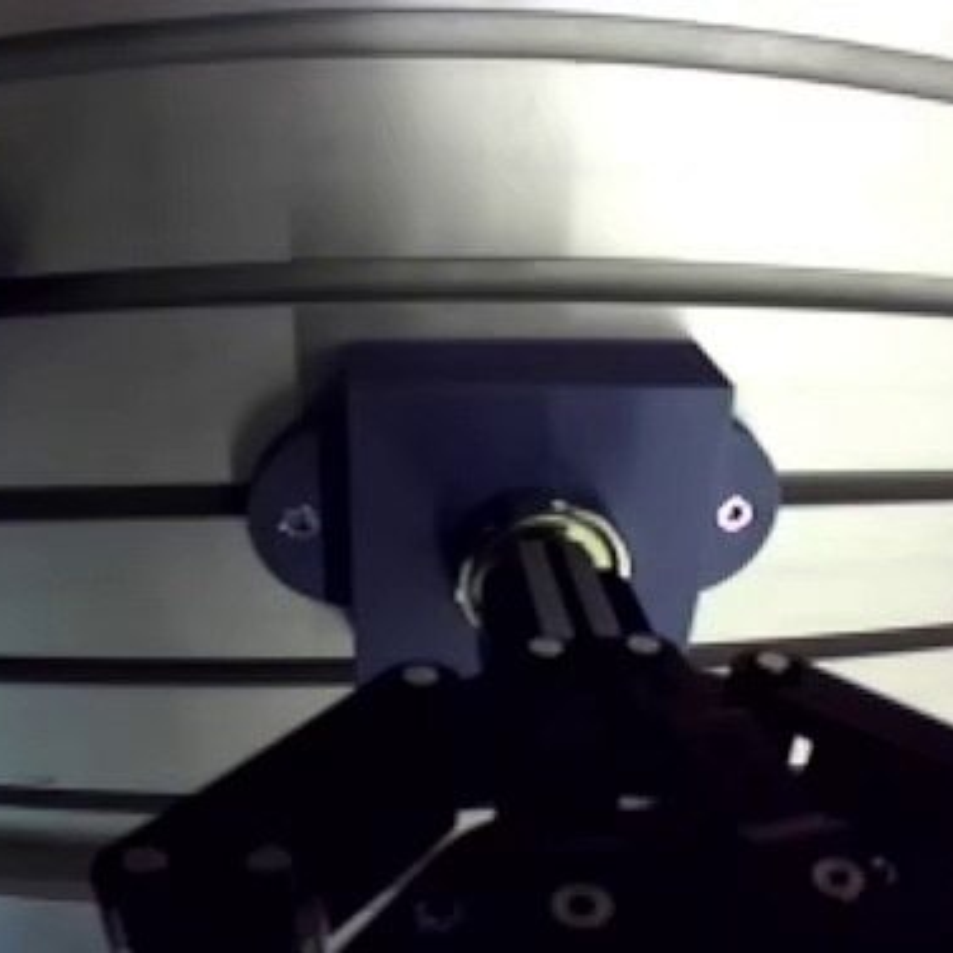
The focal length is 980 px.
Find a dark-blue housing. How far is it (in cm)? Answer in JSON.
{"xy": [424, 457], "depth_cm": 18.3}
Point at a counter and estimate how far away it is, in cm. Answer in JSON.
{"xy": [880, 315], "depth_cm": 19.6}
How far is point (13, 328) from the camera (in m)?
0.20
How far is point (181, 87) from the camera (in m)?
0.17
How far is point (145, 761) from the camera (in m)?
0.26
